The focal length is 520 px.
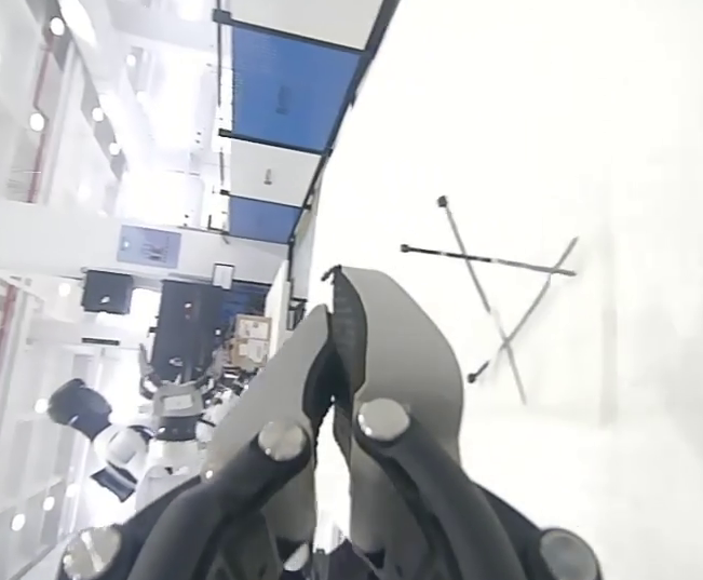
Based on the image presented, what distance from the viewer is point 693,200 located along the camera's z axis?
0.496 ft

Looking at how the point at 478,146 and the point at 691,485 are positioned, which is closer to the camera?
the point at 691,485

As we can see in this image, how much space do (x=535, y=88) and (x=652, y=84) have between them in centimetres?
8.7

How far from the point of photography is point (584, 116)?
0.212 meters

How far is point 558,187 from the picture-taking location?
0.222 meters

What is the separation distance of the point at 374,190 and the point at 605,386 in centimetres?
42.0

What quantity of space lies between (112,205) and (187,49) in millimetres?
2651

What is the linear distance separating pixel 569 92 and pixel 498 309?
0.106 meters

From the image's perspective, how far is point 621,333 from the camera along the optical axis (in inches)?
6.68

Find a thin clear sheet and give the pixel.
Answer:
(604, 329)

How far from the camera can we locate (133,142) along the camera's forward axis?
7436 millimetres

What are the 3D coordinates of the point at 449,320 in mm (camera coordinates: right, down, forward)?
(65, 20, 312)

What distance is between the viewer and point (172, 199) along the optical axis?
751.6 cm

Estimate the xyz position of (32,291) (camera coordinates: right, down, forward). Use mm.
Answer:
(-4778, 22, 7162)

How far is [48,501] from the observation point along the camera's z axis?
7.252 meters

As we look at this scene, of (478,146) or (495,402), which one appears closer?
(495,402)

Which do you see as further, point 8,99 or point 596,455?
point 8,99

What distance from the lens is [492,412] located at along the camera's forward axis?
243 mm
